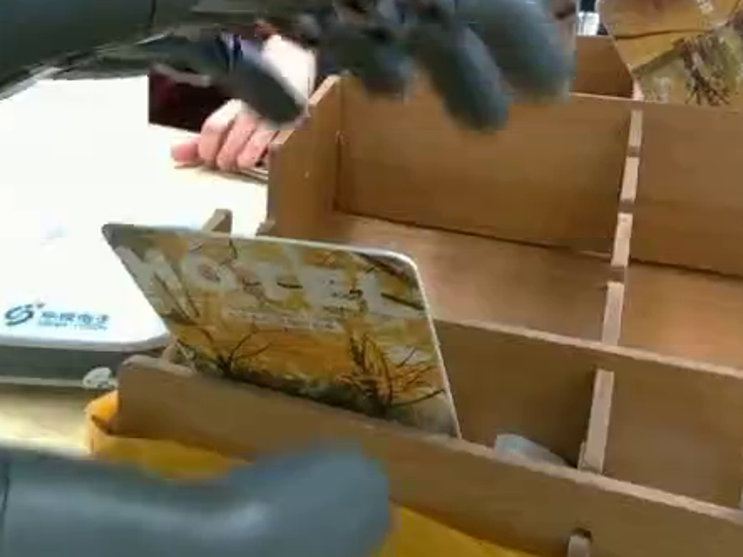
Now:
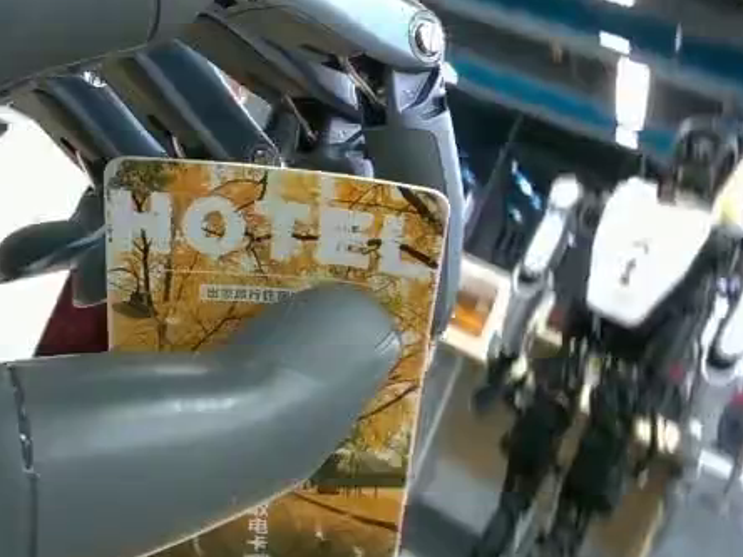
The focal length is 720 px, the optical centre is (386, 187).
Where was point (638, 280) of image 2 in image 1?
out of view
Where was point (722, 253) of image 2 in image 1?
out of view
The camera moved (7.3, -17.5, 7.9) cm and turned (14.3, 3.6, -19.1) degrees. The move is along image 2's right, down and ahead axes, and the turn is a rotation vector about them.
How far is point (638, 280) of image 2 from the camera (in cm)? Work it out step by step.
Match in image 1: out of view, so can't triangulate
Estimated depth ~ 180.2 cm
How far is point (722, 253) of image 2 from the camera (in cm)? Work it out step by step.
Match in image 1: out of view, so can't triangulate
Estimated depth ~ 182.1 cm
